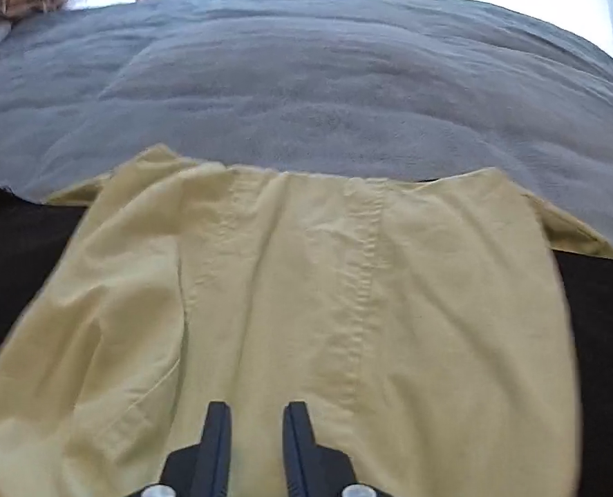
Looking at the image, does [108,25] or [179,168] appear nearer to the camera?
[179,168]

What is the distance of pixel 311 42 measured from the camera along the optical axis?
1.756ft

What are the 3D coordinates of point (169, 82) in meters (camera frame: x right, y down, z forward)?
(-0.155, -0.202, 0.459)

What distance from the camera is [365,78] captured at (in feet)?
1.497

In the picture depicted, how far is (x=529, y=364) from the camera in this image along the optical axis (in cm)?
15.4

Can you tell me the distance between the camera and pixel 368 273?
0.201m

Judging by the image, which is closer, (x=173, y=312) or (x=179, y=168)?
(x=173, y=312)

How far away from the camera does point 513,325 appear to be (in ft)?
0.554

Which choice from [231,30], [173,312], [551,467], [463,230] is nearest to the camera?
[551,467]

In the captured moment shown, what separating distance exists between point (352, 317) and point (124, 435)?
106 mm

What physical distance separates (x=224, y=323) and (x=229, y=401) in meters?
0.038

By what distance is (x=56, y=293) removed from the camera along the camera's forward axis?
177 mm

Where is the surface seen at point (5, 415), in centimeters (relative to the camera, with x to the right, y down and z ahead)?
(-12.8, 6.8, 13.7)

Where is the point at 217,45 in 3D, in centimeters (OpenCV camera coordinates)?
(-11.5, -28.9, 53.7)

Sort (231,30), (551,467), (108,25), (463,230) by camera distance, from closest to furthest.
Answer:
1. (551,467)
2. (463,230)
3. (231,30)
4. (108,25)

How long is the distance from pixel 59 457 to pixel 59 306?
7.1 centimetres

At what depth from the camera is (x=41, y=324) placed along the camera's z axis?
16.2 centimetres

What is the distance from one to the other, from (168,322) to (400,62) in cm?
45.5

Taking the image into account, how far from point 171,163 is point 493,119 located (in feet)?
1.079

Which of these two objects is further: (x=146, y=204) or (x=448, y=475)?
(x=146, y=204)

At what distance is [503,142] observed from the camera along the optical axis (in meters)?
0.370

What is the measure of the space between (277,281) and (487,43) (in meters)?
0.651

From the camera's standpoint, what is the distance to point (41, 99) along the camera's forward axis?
0.466 metres
